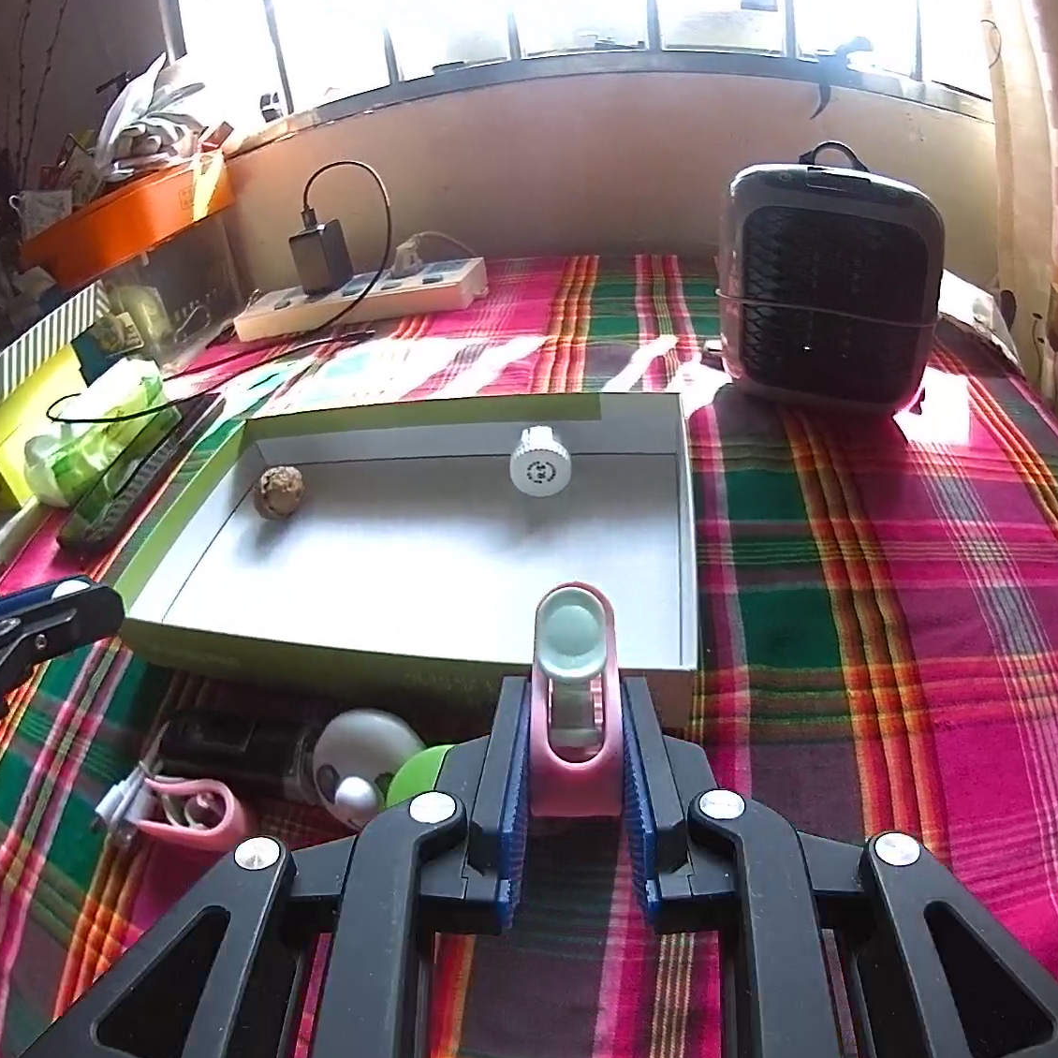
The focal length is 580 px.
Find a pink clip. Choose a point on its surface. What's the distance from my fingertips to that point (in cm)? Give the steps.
Where the fingertips would meet: pixel (572, 709), depth ≈ 12.9 cm
Pink clip: pixel (574, 617), depth ≈ 11.9 cm
Forward = object depth - fingertip depth = 11.9 - 12.9 = -1.0 cm
Right of the fingertips ≈ 0.0 cm
Down from the fingertips ≈ -2.3 cm
Straight-line distance = √(forward² + right² + down²) = √((-1.0)² + 0.0² + (-2.3)²) = 2.5 cm
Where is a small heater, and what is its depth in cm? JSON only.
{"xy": [830, 262], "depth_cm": 23.1}
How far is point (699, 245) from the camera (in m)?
0.53
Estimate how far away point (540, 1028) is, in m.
0.12
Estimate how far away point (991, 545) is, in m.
0.21
